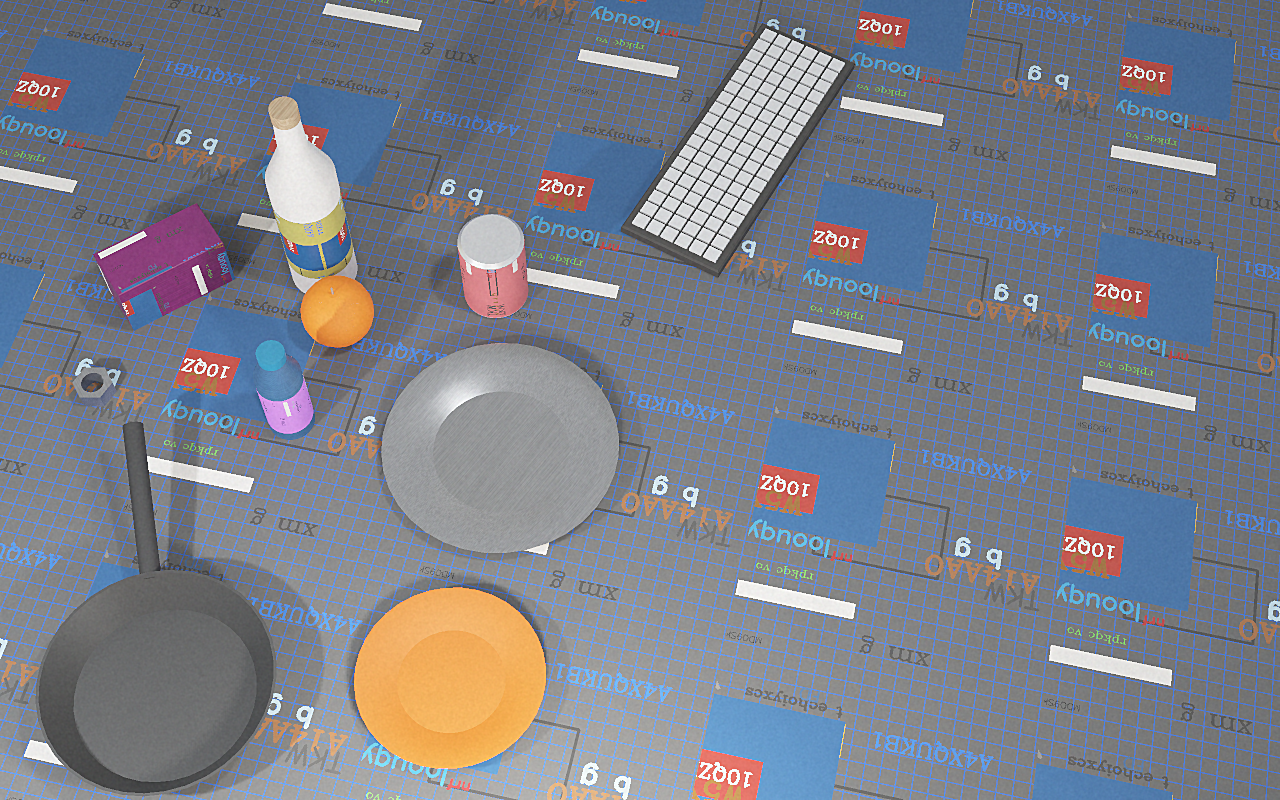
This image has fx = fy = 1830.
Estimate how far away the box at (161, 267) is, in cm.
201.0
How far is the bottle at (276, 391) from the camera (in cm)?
194.7
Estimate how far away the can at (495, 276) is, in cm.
216.4
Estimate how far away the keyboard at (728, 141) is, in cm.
231.0
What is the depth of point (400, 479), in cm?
198.8
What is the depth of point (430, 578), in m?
1.948
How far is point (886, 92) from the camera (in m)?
2.272
